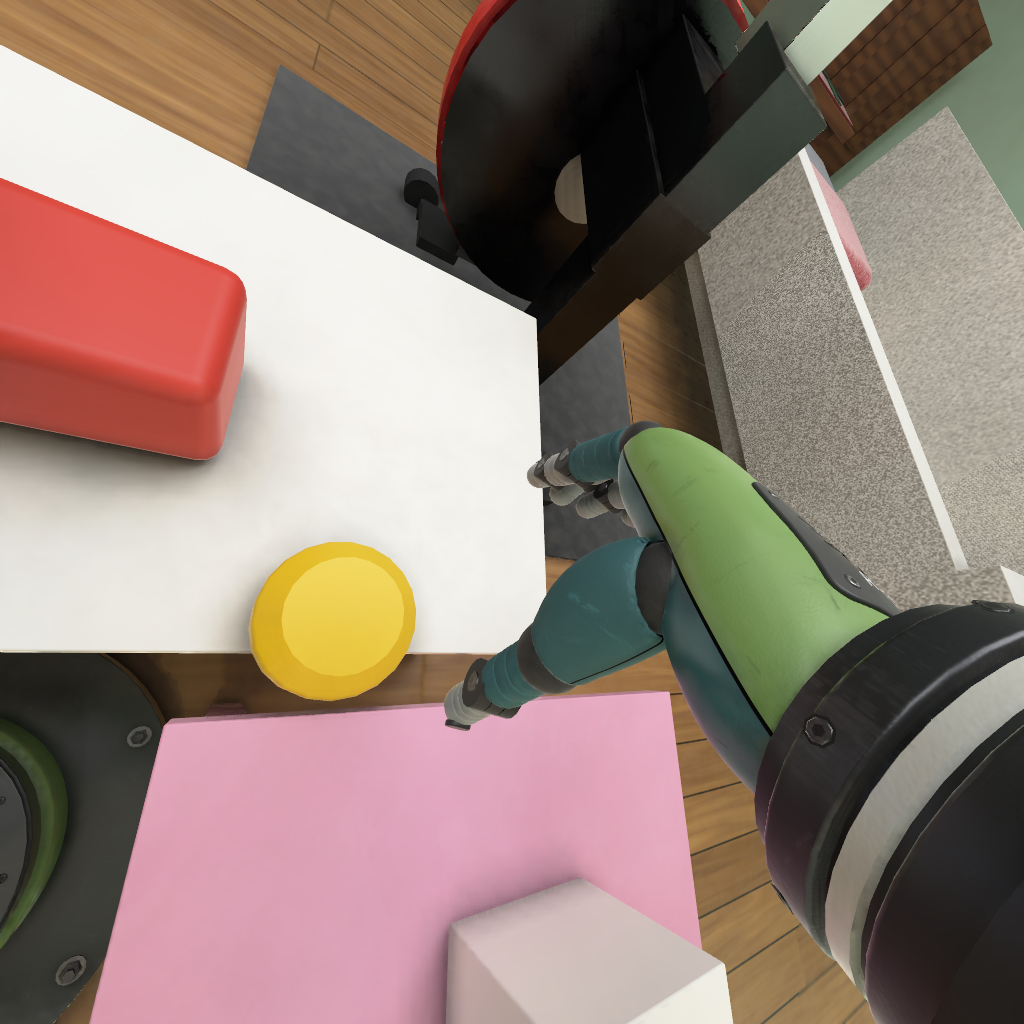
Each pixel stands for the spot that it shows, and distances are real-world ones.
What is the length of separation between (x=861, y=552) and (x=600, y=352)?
100.7 cm

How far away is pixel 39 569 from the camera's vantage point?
0.315m

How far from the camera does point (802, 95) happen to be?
47.8cm

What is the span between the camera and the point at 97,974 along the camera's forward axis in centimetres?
52.9

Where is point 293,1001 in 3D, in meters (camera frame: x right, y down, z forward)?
(-0.154, 0.344, 0.292)

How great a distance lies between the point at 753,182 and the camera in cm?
56.4

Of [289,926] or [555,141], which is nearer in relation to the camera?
[289,926]

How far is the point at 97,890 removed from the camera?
52.0 centimetres

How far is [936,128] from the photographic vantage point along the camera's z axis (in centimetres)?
172.4

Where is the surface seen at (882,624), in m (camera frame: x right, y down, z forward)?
(0.055, 0.017, 0.062)

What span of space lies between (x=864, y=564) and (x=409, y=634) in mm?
1095

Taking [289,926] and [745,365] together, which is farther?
[745,365]

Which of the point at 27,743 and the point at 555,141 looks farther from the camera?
the point at 555,141

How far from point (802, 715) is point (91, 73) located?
152.0 centimetres

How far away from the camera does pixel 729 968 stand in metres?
1.054

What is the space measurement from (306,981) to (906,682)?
0.447 m

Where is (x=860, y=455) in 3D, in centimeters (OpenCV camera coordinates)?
(85.8, -13.9, 102.3)

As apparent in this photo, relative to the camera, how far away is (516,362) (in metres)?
0.670

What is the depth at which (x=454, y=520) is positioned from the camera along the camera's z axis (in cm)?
52.2

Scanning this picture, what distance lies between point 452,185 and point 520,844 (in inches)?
42.82

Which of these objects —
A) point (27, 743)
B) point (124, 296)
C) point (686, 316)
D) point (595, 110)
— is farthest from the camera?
point (686, 316)

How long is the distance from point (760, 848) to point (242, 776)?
1552mm

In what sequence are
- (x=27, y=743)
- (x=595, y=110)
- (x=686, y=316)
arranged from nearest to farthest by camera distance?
(x=27, y=743), (x=595, y=110), (x=686, y=316)
